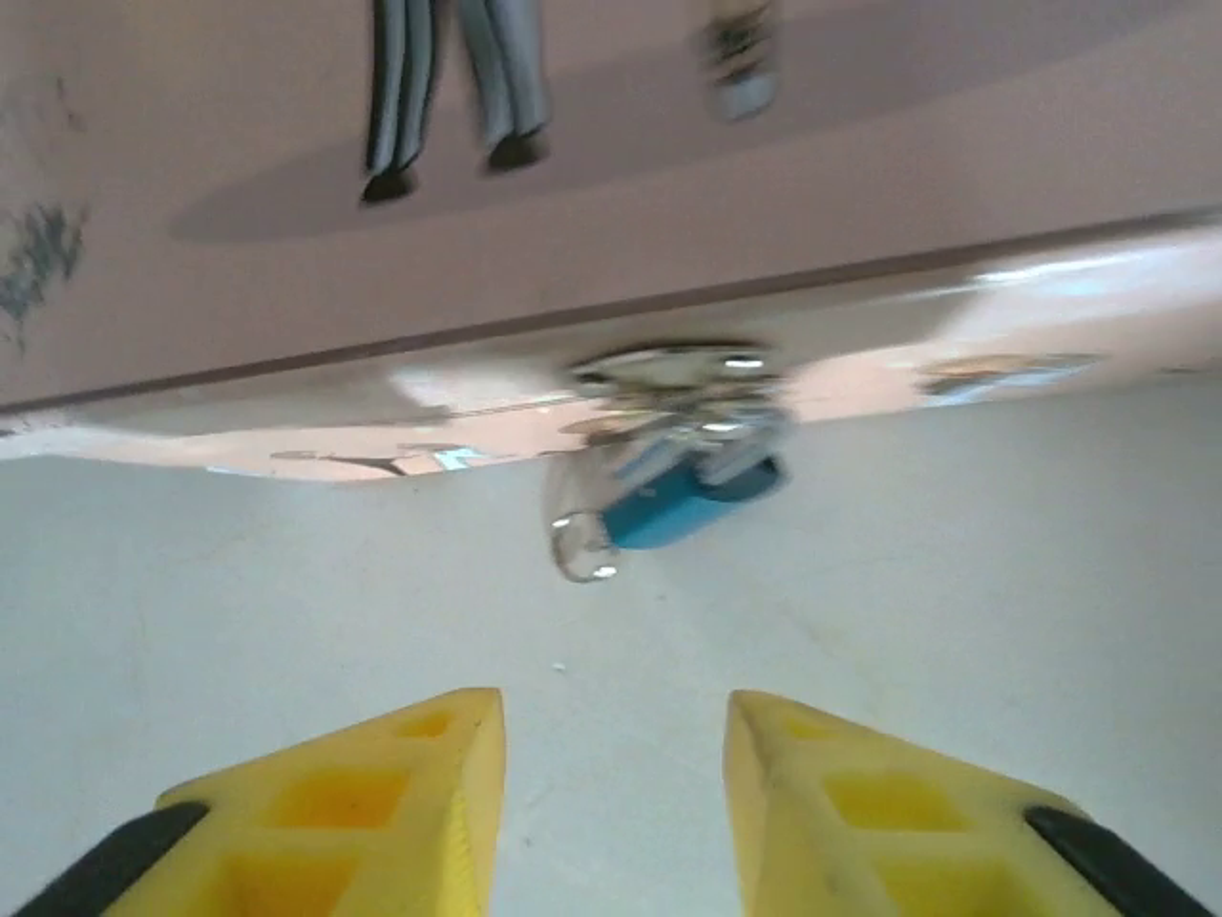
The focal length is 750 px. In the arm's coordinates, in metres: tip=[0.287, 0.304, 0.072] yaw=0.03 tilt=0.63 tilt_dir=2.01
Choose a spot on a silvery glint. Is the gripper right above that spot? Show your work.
Silvery glint: pixel (581, 549)
Spot straight below the gripper: (698, 657)
Offset right in the picture ≈ -0.024 m
Offset up in the picture ≈ 0.022 m
Picture right, in the arm's axes = (cos(yaw), sin(yaw)) = (cos(0.03), sin(0.03)) = (1.000, 0.030)
Picture up, in the arm's axes = (-sin(yaw), cos(yaw)) = (-0.030, 1.000)
Move = offset right × picture right + offset up × picture up = -0.024 × (1.000, 0.030) + 0.022 × (-0.030, 1.000) = (-0.025, 0.021) m
Goal = tip + move = (0.287, 0.304) + (-0.025, 0.021) = (0.262, 0.325) m
Distance to move = √((-0.025)² + 0.021²) = 0.033 m
Lined up (within 0.02 m)? 0.033 ≥ 0.02, so no
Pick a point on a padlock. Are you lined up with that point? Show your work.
Padlock: pixel (694, 501)
Spot straight below the gripper: (698, 657)
Offset right in the picture ≈ 0.003 m
Offset up in the picture ≈ 0.031 m
Picture right, in the arm's axes = (cos(yaw), sin(yaw)) = (cos(0.03), sin(0.03)) = (1.000, 0.030)
Picture up, in the arm's axes = (-sin(yaw), cos(yaw)) = (-0.030, 1.000)
Move = offset right × picture right + offset up × picture up = 0.003 × (1.000, 0.030) + 0.031 × (-0.030, 1.000) = (0.002, 0.031) m
Goal = tip + move = (0.287, 0.304) + (0.002, 0.031) = (0.289, 0.335) m
Distance to move = √(0.002² + 0.031²) = 0.031 m
Lined up (within 0.02 m)? 0.031 ≥ 0.02, so no
